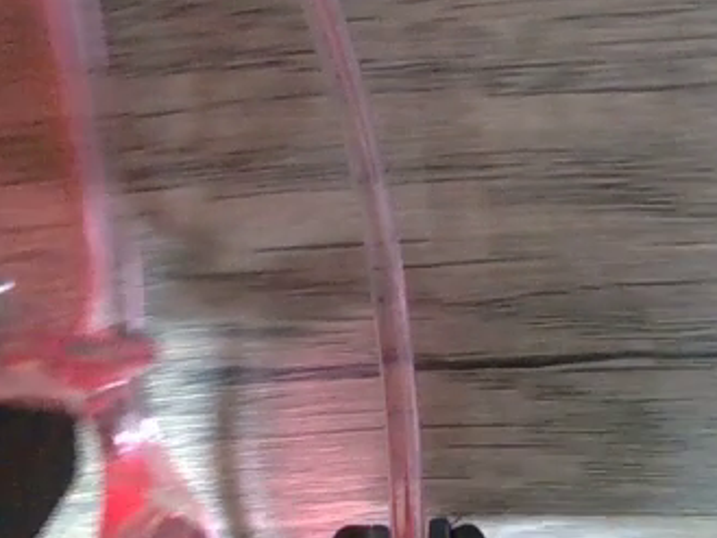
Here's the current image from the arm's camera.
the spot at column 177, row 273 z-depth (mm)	103
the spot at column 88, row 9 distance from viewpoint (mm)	96
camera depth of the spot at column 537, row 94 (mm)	89
